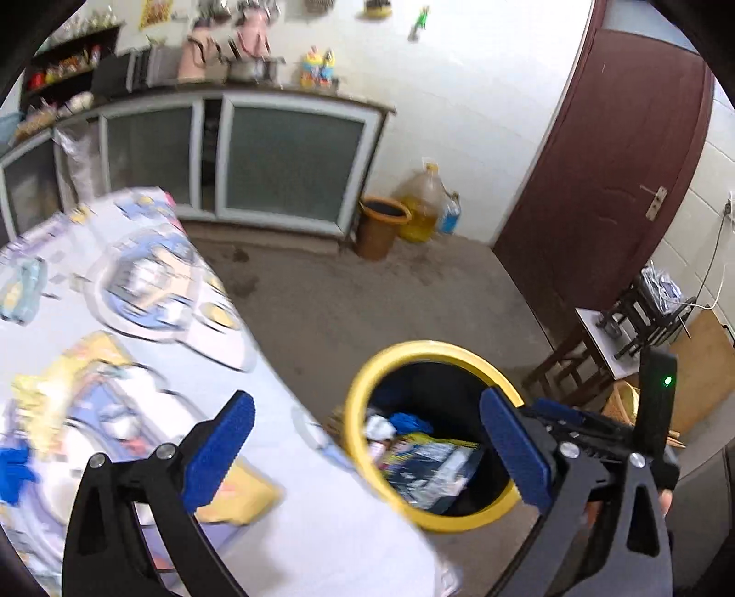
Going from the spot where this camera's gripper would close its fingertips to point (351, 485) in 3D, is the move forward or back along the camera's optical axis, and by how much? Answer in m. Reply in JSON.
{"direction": "forward", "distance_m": 0.077}

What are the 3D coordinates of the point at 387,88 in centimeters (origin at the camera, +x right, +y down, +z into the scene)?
(11.2, -125.1, 120.5)

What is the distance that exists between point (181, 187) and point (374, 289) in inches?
40.92

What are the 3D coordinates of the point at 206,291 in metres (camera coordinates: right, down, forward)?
(-0.206, -0.027, 0.318)

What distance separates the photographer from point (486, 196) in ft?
5.708

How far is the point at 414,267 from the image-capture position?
149.1 cm

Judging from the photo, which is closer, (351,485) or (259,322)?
(351,485)

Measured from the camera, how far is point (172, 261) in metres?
0.320

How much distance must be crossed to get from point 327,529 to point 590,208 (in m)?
1.728

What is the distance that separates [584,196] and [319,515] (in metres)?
1.783

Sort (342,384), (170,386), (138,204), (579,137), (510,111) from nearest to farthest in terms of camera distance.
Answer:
(170,386) < (138,204) < (342,384) < (579,137) < (510,111)

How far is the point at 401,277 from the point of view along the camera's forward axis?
1389mm

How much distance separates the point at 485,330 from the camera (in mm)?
1289

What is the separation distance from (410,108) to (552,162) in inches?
38.52

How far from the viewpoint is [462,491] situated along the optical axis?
1.152ft

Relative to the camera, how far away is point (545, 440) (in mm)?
70

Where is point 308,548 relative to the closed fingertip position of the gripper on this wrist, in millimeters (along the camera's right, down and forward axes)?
(-44, 140, 21)

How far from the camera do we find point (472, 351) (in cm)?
116.4

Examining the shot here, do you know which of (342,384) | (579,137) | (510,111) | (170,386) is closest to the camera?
(170,386)

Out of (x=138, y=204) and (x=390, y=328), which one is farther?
(x=390, y=328)

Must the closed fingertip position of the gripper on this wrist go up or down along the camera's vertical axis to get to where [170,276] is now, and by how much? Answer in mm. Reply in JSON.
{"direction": "up", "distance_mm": 82}

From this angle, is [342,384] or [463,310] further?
[463,310]

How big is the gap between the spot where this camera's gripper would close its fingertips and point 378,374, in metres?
0.229

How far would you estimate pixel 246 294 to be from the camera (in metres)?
1.035

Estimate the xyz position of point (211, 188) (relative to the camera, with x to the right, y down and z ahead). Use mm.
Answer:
(-703, -558, 1037)

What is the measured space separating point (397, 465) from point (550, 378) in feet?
3.681

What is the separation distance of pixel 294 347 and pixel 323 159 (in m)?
0.740
